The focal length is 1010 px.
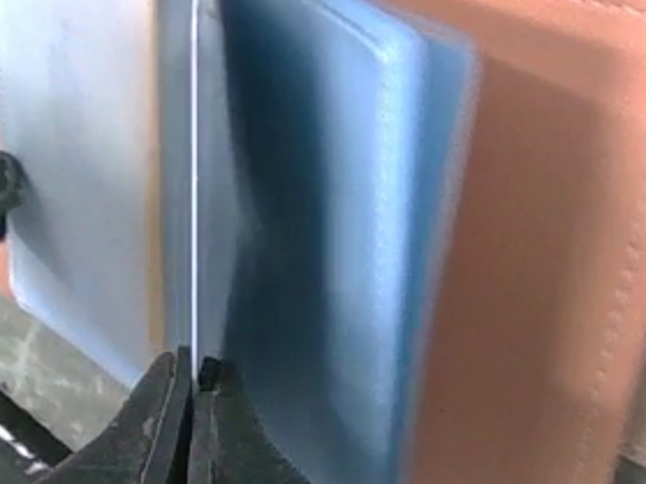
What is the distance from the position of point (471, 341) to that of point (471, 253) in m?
0.014

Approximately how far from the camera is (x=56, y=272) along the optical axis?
0.210 meters

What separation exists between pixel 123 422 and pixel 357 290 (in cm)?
3.8

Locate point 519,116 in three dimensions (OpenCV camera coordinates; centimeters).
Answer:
(2.6, -1.7, 13.7)

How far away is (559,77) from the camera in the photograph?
0.431 ft

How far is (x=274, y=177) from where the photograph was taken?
0.146 meters

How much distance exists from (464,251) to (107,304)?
0.272ft

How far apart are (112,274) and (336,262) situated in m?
0.073

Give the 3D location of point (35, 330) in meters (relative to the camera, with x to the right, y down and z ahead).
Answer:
(-0.071, 0.022, 0.242)

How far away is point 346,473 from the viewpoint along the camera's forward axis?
146 millimetres

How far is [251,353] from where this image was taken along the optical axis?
15.7cm

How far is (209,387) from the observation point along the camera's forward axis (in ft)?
0.416

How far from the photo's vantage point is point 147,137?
172 mm

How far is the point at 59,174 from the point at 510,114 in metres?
0.101

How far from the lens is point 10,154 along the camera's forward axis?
20.7 centimetres

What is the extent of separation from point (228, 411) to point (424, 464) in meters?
0.056

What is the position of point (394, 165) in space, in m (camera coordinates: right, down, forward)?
(0.008, -0.009, 0.124)

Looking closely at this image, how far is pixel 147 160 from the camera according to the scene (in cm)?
17.4
